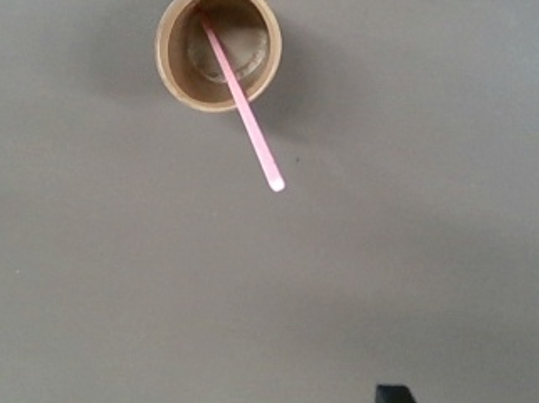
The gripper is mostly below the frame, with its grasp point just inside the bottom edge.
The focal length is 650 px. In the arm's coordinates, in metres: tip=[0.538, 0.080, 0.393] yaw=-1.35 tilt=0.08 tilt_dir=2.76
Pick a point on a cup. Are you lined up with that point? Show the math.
Cup: pixel (245, 26)
Going straight down, the gripper lands at: (235, 150)
Error right in the picture ≈ 0.010 m
Error up in the picture ≈ 0.103 m
Picture right, in the arm's axes = (cos(yaw), sin(yaw)) = (cos(-1.35), sin(-1.35)) = (0.219, -0.976)
Picture up, in the arm's axes = (-sin(yaw), cos(yaw)) = (0.976, 0.219)
Move = error right * picture right + error up * picture up = 0.010 * (0.219, -0.976) + 0.103 * (0.976, 0.219) = (0.103, 0.013) m
Target = tip + move = (0.538, 0.080) + (0.103, 0.013) = (0.641, 0.093) m
Length of the move = sqrt(0.103^2 + 0.013^2) = 0.104 m
Lined up (within 0.02 m)? 0.104 >= 0.02, so no
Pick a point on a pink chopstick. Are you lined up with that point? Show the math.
Pink chopstick: pixel (274, 173)
Going straight down, the gripper lands at: (235, 150)
Error right in the picture ≈ 0.029 m
Error up in the picture ≈ 0.013 m (measured in the arm's xy plane; from this camera angle, the point appears below the landing spot)
Picture right, in the arm's axes = (cos(yaw), sin(yaw)) = (cos(-1.35), sin(-1.35)) = (0.219, -0.976)
Picture up, in the arm's axes = (-sin(yaw), cos(yaw)) = (0.976, 0.219)
Move = error right * picture right + error up * picture up = 0.029 * (0.219, -0.976) + 0.013 * (0.976, 0.219) = (0.019, -0.025) m
Target = tip + move = (0.538, 0.080) + (0.019, -0.025) = (0.557, 0.055) m
Length of the move = sqrt(0.019^2 + (-0.025)^2) = 0.031 m
Lined up (within 0.02 m)? 0.031 >= 0.02, so no
